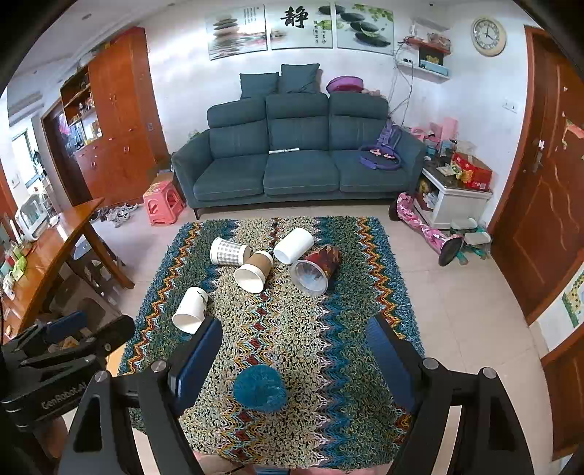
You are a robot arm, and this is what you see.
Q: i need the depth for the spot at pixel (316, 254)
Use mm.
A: It's roughly 477 millimetres from the lens.
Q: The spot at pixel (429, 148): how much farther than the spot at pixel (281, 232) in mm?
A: Roughly 1089 millimetres.
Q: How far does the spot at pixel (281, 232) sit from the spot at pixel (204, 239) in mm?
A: Estimated: 231 millimetres.
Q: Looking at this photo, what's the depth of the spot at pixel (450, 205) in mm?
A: Approximately 1382 millimetres.
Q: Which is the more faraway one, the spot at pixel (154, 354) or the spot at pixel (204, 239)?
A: It would be the spot at pixel (204, 239).
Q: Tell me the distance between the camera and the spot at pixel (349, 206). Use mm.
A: Around 1707 millimetres.
